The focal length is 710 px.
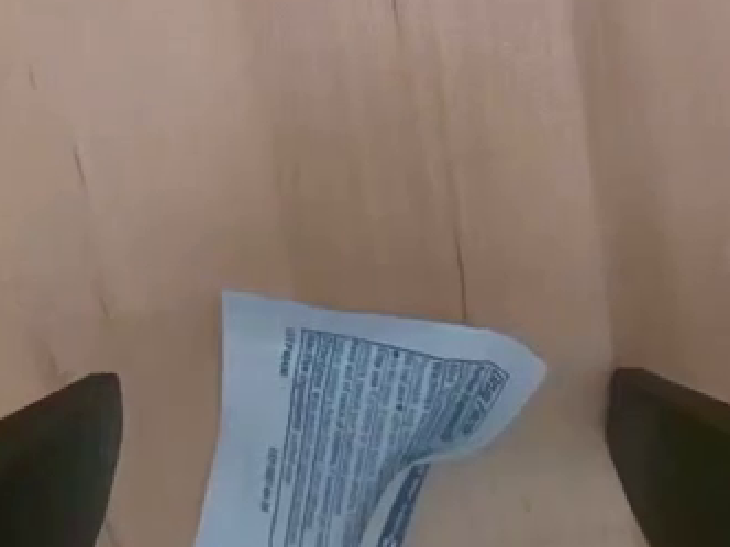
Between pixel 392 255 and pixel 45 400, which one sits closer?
pixel 45 400

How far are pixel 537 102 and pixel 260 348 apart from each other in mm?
56

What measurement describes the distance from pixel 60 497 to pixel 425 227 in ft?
0.212

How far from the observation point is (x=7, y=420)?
7.9cm

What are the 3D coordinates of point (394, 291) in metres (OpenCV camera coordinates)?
(0.004, 0.003, 0.114)

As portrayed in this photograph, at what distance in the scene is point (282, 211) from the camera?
11.3cm

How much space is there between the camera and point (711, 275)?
0.375 feet

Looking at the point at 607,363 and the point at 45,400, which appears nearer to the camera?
the point at 45,400

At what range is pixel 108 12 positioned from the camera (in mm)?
107

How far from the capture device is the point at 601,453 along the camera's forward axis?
4.74 inches

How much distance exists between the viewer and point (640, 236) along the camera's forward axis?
0.372 ft

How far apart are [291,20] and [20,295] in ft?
0.211

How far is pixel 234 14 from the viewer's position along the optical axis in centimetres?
10.7

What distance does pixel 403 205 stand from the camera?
0.112 metres

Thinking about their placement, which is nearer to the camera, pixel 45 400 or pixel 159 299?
pixel 45 400

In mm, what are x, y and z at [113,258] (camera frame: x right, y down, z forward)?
(-42, -3, 116)

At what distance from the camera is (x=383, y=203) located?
11.2 cm

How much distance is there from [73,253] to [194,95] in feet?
0.110

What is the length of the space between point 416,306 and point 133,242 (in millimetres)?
47

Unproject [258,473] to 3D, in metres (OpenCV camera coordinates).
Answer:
(-0.018, 0.032, 0.115)

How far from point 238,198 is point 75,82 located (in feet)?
0.104
